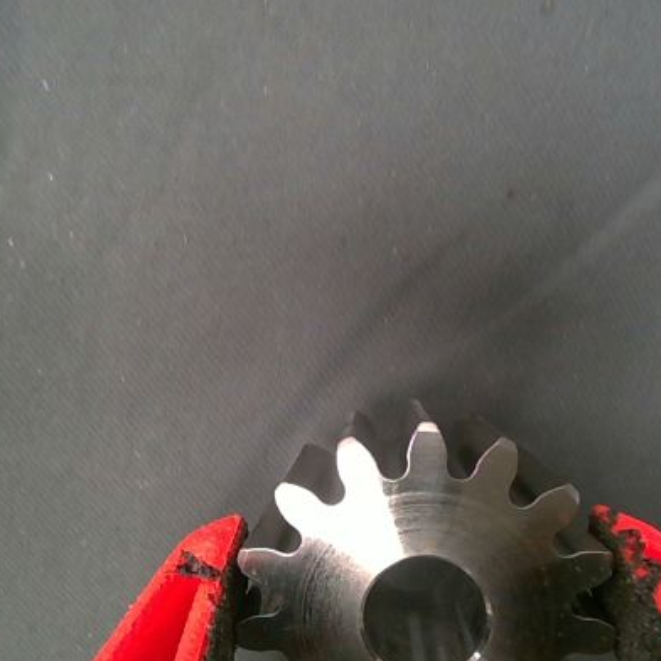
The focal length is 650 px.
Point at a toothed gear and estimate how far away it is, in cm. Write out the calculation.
Position in the image: (425, 621)
Opposite edges: (258, 591), (582, 591)
Apparent size = 582 − 258 = 324 px
Physical size ≈ 4.0 cm
Depth = focal length × physical size ÷ apparent size = 650 × 4.0 ÷ 324 = 8.0 cm
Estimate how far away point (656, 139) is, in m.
0.124
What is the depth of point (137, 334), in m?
0.129
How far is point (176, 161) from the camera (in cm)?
12.0
